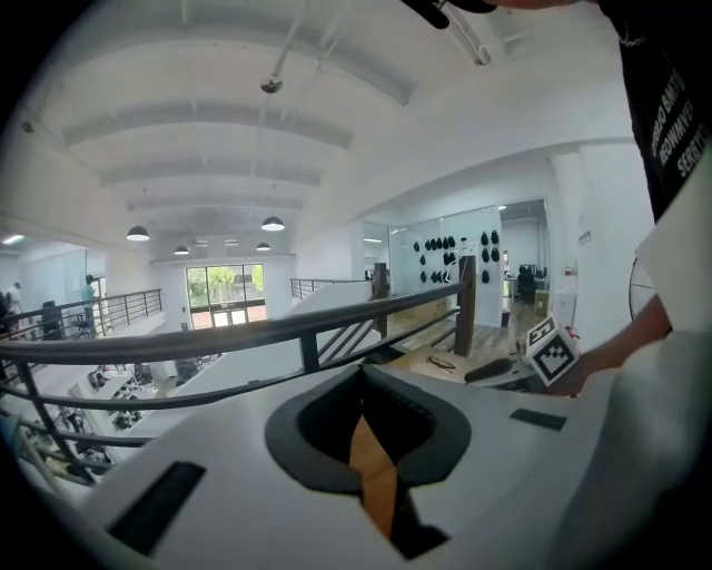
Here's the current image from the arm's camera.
Measured from the camera, point x=467, y=145 is 1.26 m away.
Measured from the camera, point x=485, y=279 is 2.88 m away.
Measured from the camera, point x=413, y=176 is 1.90 m away.
Measured from the camera, point x=391, y=278 is 4.37 m away.
Measured from the camera, point x=424, y=314 is 3.55 m away.
